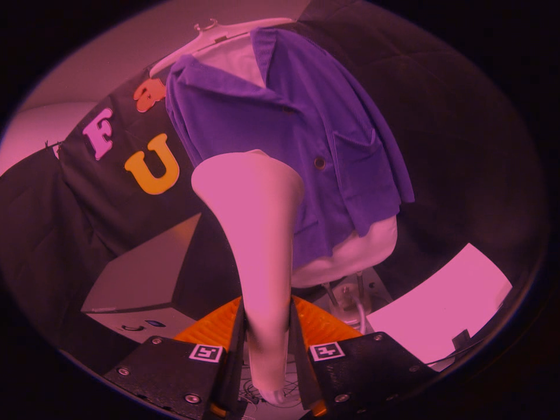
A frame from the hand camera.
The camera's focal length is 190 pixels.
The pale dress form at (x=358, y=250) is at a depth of 386 millimeters.
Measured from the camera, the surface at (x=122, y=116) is 624 millimeters away.
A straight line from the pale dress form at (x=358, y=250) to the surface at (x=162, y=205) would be 895 millimeters long.
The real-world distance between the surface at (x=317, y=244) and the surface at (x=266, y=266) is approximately 271 millimeters.
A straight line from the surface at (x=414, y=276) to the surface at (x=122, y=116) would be 1935 millimeters long.
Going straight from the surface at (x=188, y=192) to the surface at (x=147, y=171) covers 260 millimeters.
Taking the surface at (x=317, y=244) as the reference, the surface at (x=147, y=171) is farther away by 392 millimeters.
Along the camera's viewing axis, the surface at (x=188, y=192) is 846 millimeters out.
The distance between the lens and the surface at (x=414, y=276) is 853 millimeters.
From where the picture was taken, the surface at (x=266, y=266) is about 117 millimeters away.
